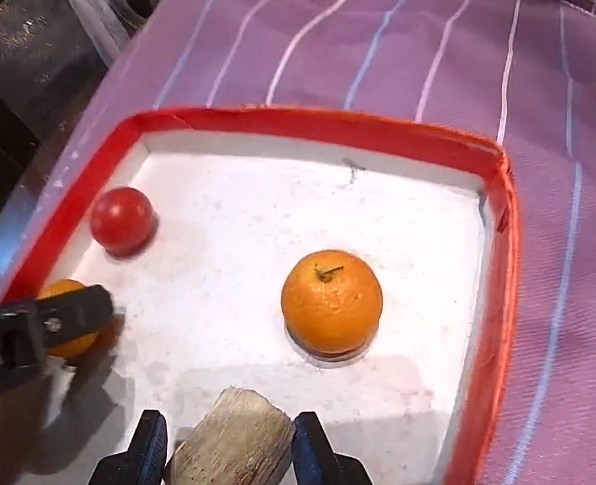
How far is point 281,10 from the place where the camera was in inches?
9.87

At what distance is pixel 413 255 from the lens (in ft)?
0.53

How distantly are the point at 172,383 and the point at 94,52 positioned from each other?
0.60m

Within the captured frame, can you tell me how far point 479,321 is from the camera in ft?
0.45

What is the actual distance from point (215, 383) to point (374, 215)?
0.316ft

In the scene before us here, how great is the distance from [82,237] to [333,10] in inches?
8.83

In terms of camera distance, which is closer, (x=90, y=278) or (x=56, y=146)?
(x=90, y=278)

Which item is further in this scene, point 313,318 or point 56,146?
point 56,146

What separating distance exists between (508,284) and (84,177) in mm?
203

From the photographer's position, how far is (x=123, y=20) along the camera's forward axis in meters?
0.30

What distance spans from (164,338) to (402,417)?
0.10 meters

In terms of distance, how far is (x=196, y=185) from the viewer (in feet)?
0.68

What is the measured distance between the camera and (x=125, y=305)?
0.567ft

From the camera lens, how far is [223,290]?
0.17m

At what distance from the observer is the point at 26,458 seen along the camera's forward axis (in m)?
0.13

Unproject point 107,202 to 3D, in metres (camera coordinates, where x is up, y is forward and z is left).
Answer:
(0.021, 0.177, 0.089)

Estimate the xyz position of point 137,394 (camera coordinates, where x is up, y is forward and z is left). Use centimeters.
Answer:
(-6.0, 14.5, 6.4)

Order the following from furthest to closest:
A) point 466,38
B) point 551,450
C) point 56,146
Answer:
point 56,146 → point 466,38 → point 551,450

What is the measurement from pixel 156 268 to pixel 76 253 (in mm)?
54

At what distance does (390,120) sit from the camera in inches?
6.57

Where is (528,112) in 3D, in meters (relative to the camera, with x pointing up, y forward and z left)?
(0.077, 0.193, -0.130)

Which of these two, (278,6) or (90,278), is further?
(278,6)

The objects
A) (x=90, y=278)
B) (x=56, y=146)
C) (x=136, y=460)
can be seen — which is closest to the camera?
(x=136, y=460)
